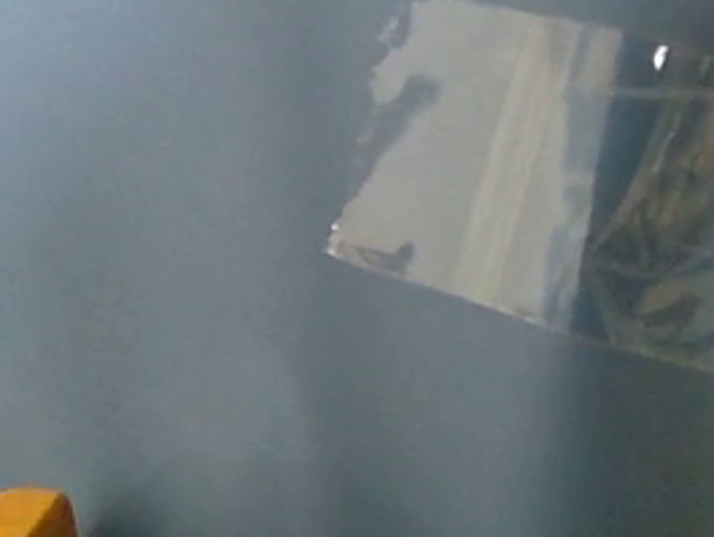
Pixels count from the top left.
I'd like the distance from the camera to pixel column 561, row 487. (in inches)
Roughly 2.9 in
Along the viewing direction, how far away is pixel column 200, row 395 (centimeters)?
Roughly 9.2 cm
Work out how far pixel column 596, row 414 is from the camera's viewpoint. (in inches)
Roughly 2.9 in
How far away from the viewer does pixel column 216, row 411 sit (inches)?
Roughly 3.6 in
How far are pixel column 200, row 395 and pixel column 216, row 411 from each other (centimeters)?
Roughly 0.2 cm
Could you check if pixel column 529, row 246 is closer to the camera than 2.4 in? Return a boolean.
False
